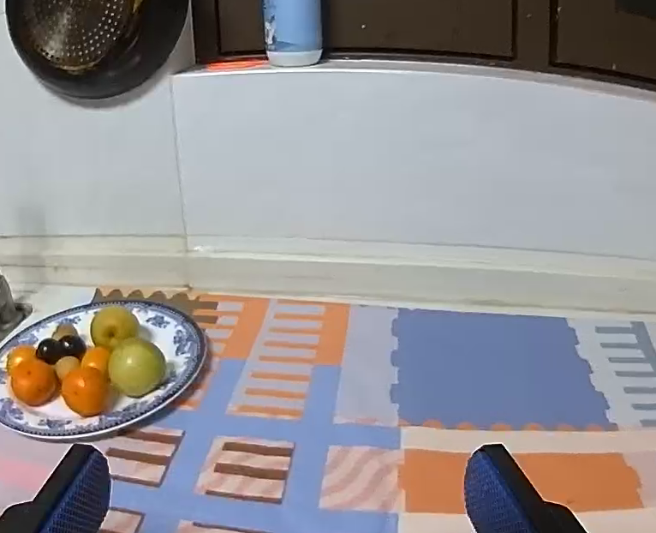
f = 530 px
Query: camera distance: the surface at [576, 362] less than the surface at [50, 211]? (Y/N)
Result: Y
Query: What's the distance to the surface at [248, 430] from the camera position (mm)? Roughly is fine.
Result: 387 mm
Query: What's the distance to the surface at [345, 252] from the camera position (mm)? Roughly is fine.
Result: 581 mm
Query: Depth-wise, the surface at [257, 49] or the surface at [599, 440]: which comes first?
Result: the surface at [599, 440]
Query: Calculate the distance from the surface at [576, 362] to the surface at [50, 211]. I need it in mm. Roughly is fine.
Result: 625 mm
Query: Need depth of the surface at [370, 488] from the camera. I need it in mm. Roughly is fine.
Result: 334 mm
